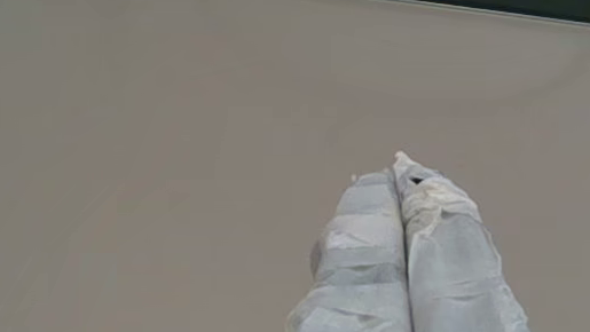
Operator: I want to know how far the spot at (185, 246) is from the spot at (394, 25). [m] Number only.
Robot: 0.159
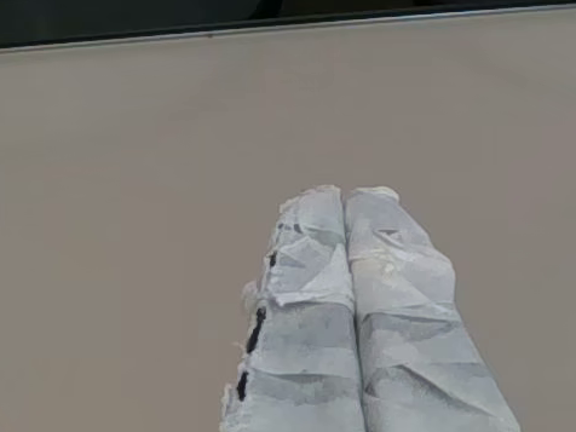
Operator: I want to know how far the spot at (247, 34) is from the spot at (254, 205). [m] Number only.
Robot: 0.116
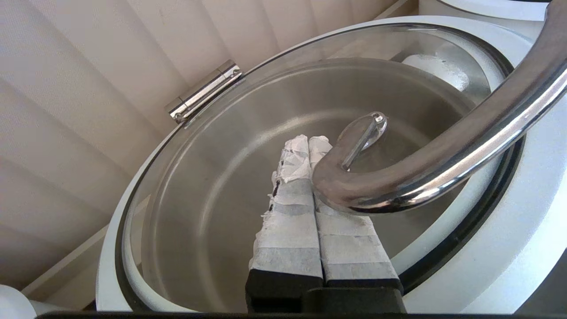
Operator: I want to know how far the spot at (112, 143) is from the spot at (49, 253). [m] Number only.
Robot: 0.199
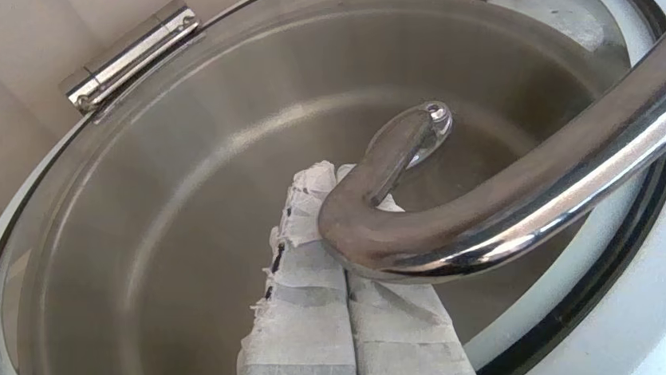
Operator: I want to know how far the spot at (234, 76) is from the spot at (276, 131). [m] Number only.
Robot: 0.050
